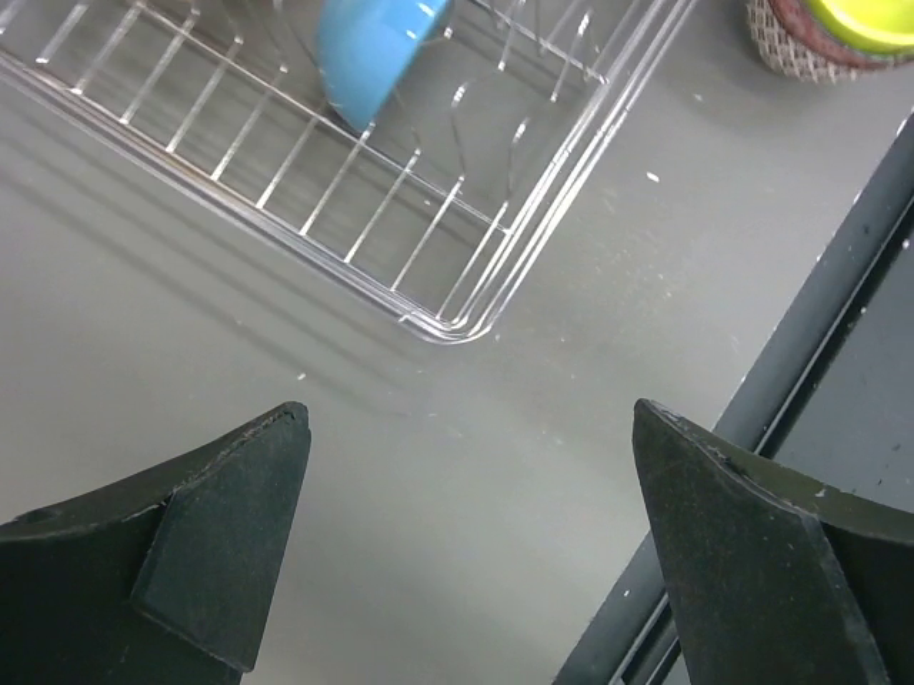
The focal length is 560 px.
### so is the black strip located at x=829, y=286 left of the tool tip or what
no

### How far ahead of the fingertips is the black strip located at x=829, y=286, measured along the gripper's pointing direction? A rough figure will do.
The gripper's remaining advance to be level with the black strip located at x=829, y=286 is 18 centimetres.

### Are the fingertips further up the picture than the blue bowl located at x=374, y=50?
No.

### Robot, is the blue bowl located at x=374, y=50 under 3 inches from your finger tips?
no

